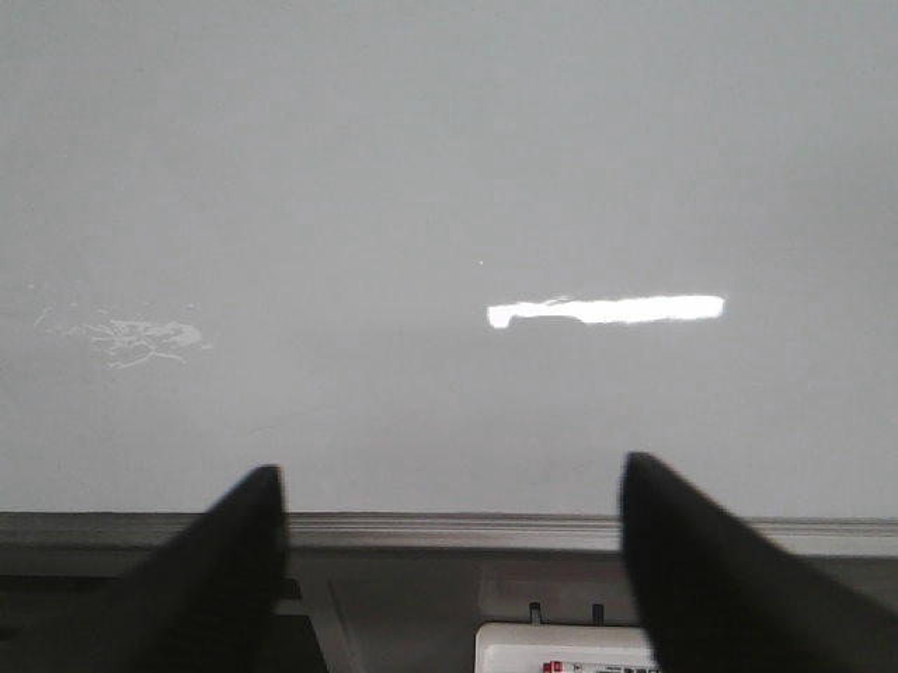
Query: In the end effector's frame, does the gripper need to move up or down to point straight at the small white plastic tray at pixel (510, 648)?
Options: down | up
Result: down
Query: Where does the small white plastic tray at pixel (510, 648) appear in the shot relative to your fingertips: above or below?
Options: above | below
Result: below
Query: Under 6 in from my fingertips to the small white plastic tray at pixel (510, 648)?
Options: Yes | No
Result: No
